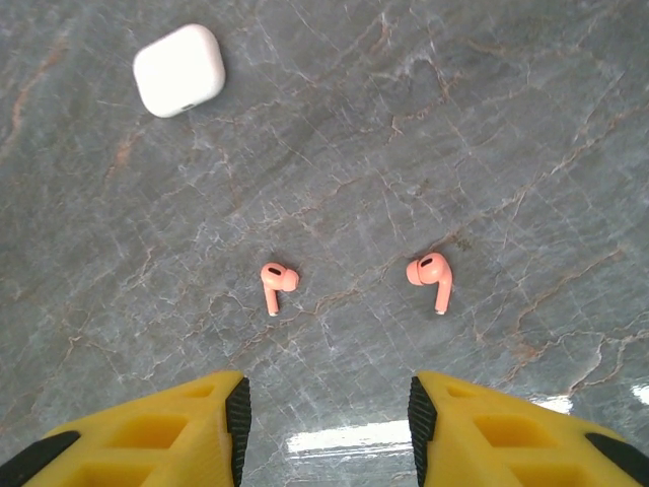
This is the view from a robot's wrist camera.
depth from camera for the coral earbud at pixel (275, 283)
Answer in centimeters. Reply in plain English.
Around 23 centimeters.

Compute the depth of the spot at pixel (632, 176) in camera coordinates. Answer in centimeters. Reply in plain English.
Depth: 18 centimeters.

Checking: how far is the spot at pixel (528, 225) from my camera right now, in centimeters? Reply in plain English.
Its depth is about 20 centimeters.

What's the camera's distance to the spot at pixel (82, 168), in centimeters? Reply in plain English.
Maybe 29 centimeters.

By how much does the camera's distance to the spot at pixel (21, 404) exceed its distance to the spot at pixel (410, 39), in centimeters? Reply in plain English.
Roughly 12 centimeters farther from the camera.

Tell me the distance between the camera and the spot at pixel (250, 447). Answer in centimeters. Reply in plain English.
26 centimeters from the camera.

